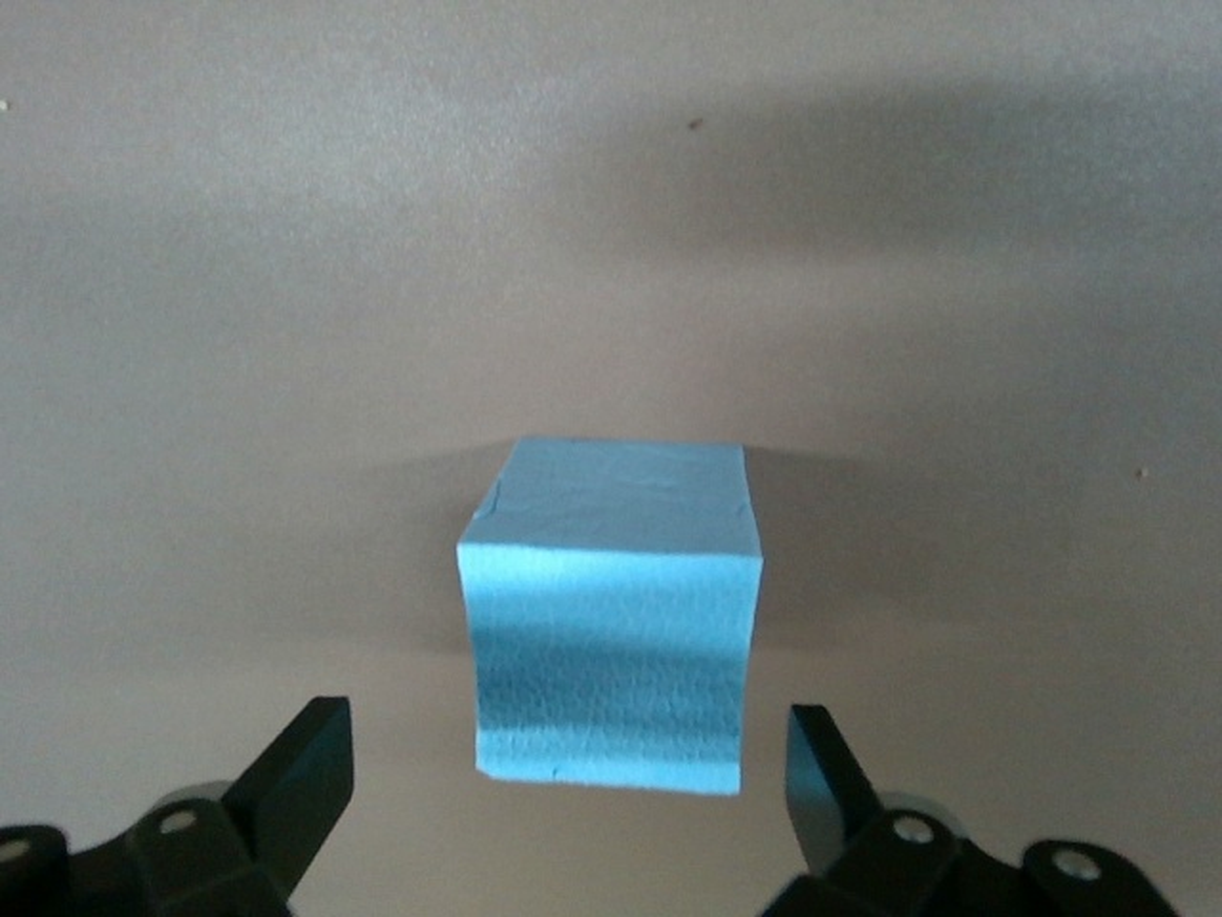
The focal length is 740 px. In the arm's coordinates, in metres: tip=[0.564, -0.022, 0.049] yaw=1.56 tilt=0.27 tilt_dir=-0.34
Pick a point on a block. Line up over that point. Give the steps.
Block: at (611, 640)
Where the gripper would land: (570, 746)
Gap right in the image ≈ 0.012 m
Gap up in the image ≈ 0.035 m
Image right, in the arm's axes = (cos(yaw), sin(yaw)) = (cos(1.56), sin(1.56)) = (0.011, 1.000)
Image up, in the arm's axes = (-sin(yaw), cos(yaw)) = (-1.000, 0.011)
Move = gap right × image right + gap up × image up = 0.012 × (0.011, 1.000) + 0.035 × (-1.000, 0.011) = (-0.035, 0.012) m
Goal = tip + move = (0.564, -0.022) + (-0.035, 0.012) = (0.529, -0.010) m
Length of the move = √((-0.035)² + 0.012²) = 0.037 m
Lined up before the move (within 0.02 m)? 0.037 ≥ 0.02, so no
